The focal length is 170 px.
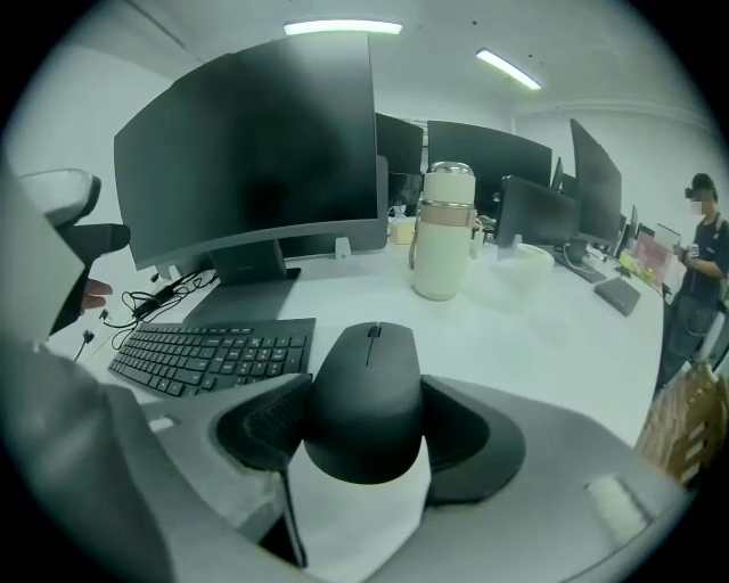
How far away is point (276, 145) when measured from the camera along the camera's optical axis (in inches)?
6.73

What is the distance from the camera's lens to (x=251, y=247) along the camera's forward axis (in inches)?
11.90

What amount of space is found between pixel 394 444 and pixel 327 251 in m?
0.438

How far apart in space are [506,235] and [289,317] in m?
0.694

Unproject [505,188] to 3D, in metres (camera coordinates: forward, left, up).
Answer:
(0.408, -0.447, 0.330)

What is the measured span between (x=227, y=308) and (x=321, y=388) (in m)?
0.282

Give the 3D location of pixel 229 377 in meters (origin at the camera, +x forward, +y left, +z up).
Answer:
(0.150, 0.148, -0.094)

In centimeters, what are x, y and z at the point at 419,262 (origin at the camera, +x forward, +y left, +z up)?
(27.1, -9.0, 4.9)

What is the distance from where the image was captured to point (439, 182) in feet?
0.640

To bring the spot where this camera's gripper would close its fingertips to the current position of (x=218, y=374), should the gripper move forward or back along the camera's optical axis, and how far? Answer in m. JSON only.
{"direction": "forward", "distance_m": 0.045}

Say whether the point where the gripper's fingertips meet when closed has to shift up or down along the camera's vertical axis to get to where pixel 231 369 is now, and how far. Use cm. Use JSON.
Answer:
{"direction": "down", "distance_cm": 3.4}

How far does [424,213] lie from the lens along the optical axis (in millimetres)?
230

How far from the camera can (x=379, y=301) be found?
28.9cm

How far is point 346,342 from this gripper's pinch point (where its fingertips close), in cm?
2.2

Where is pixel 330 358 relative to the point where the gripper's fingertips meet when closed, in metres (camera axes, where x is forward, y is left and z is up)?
(0.003, 0.015, 0.009)

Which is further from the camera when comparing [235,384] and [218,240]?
[218,240]

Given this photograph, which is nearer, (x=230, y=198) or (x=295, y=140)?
(x=295, y=140)

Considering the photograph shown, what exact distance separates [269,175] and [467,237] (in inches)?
11.40

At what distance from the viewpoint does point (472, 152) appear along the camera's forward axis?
504mm

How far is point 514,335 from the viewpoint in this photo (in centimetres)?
20.0

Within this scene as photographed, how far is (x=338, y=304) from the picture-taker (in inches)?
11.25

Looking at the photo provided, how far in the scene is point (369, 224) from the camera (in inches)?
9.41

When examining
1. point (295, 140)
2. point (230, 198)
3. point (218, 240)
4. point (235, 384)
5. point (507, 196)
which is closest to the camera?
point (235, 384)

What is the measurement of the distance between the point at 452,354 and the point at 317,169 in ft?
0.956

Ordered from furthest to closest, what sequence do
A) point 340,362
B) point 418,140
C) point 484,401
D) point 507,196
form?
point 418,140 → point 507,196 → point 340,362 → point 484,401

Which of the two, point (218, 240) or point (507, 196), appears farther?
point (507, 196)

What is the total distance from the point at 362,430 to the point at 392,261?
0.396 meters
